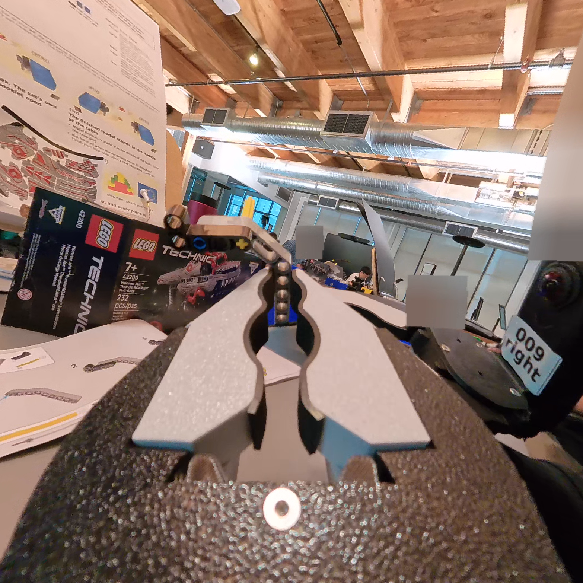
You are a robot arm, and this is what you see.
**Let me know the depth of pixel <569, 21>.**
Around 8.7 feet.

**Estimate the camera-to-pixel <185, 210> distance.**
Estimated at 0.4 feet.

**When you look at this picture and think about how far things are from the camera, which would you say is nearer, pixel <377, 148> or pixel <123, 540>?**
Pixel <123, 540> sits closer.

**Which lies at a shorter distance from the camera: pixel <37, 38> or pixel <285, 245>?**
Pixel <37, 38> is closest.

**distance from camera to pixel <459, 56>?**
Close to 11.0 feet.

